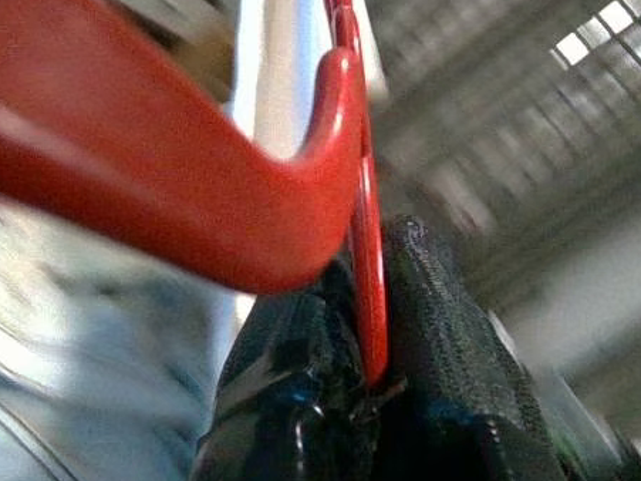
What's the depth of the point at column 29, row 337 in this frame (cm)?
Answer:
30.7 cm.
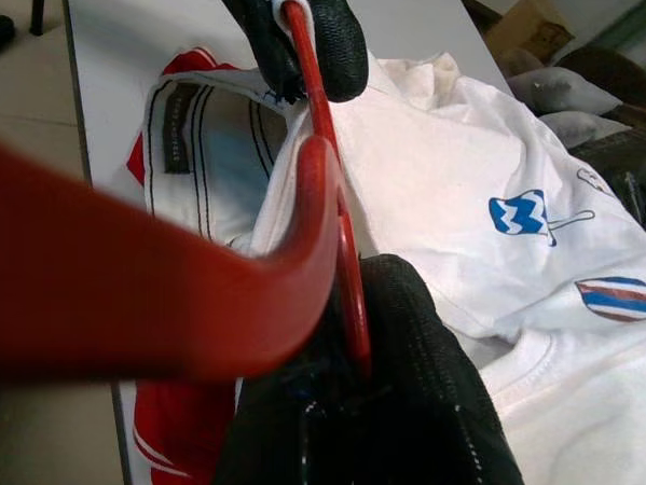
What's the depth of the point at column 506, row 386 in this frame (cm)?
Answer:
14.6 cm.
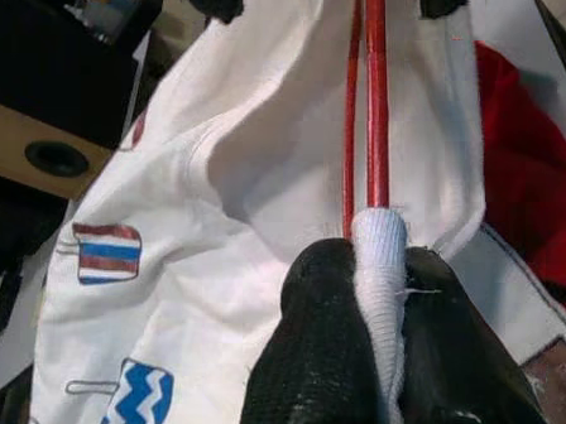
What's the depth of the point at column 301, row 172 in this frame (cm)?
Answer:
21.3 cm.
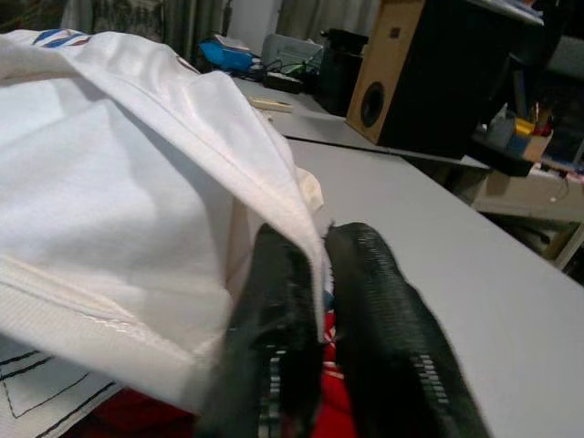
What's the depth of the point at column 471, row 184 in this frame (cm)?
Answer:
105.6 cm.
